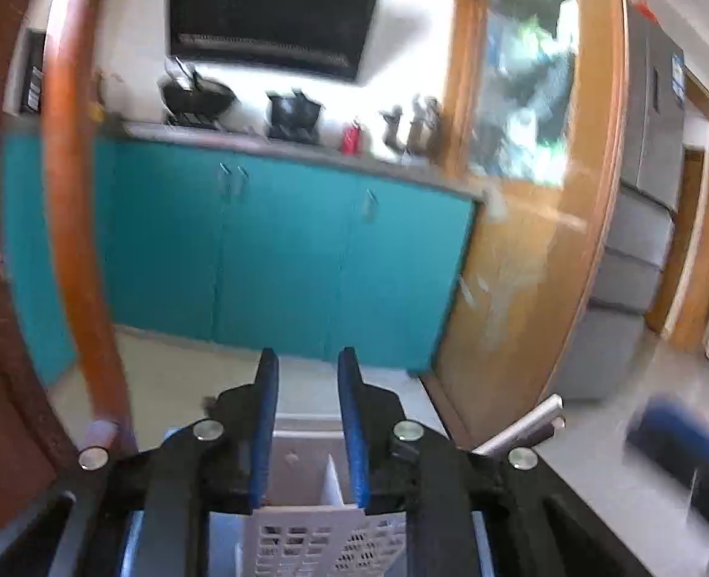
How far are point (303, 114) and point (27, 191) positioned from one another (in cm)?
101.1

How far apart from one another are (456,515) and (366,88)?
1802 millimetres

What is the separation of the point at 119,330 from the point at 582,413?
6.741 feet

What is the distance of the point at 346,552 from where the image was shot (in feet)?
0.779

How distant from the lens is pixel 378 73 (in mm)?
1568

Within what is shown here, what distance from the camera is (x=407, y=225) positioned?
4.267ft

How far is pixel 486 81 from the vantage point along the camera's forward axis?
1.340 metres

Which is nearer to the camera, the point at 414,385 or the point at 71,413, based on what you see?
the point at 71,413

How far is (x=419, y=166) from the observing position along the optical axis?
166.1 cm

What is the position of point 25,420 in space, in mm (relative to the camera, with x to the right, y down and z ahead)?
(-186, 82, 147)

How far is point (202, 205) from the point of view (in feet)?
3.814

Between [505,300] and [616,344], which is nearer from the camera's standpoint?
[505,300]

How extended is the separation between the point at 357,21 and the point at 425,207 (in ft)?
2.771

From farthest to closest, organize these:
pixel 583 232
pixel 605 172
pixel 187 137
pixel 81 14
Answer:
pixel 187 137
pixel 583 232
pixel 605 172
pixel 81 14

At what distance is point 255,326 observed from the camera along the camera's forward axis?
52.87 inches

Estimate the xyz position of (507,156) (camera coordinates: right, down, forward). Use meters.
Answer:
(0.542, -0.444, 1.176)

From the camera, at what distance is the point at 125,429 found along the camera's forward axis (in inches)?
11.45

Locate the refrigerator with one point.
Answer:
(656, 116)
